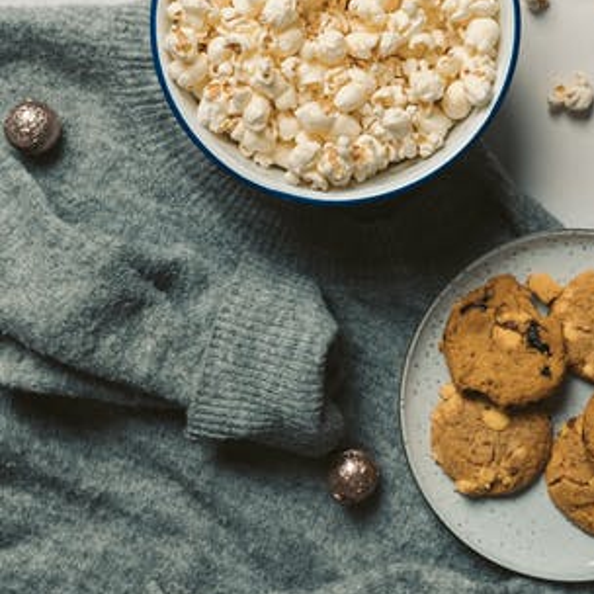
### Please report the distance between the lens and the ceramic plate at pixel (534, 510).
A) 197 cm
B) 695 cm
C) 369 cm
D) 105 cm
D

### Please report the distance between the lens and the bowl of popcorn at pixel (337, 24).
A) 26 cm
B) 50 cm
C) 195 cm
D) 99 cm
D

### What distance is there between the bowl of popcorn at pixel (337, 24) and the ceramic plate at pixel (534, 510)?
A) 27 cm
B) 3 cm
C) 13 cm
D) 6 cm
A

